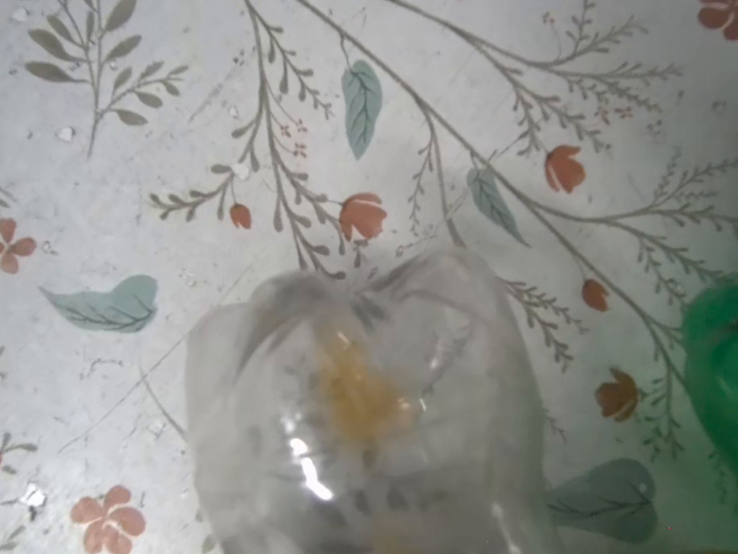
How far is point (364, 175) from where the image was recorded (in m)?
0.13

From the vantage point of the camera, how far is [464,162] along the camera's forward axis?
133 millimetres

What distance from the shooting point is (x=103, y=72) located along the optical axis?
138 millimetres

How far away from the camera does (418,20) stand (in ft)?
0.45

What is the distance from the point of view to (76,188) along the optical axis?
0.443 feet

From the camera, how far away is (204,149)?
13.5cm

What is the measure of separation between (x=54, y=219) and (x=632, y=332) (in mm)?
148

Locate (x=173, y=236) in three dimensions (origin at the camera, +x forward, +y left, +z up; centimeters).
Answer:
(13.3, 4.9, 0.9)

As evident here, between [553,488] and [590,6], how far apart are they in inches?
4.60

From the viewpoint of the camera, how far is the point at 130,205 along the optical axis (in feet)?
0.44

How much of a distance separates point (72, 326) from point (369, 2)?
10.7 centimetres

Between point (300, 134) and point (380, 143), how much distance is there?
0.02 m

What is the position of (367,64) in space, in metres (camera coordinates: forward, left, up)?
(0.137, 0.000, 0.050)

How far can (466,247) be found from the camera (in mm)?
130

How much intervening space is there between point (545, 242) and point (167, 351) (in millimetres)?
98

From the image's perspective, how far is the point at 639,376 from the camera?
125mm

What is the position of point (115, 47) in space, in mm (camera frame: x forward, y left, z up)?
(139, 64, 54)

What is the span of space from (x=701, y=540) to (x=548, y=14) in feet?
0.43
